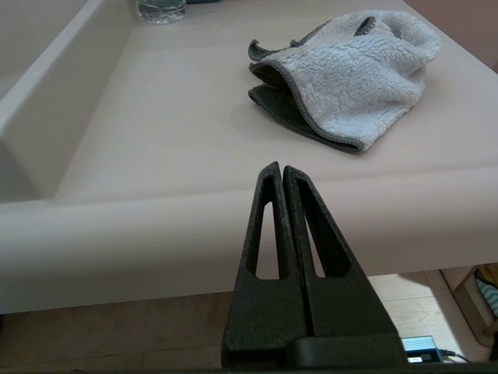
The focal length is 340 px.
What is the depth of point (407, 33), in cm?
28.2
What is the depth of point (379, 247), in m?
0.216
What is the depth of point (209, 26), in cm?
42.7
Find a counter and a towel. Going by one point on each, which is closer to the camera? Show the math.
Counter: pixel (161, 130), depth: about 27.2 cm
Towel: pixel (342, 78), depth: about 23.9 cm
Comparison: 23.9 < 27.2
Answer: towel
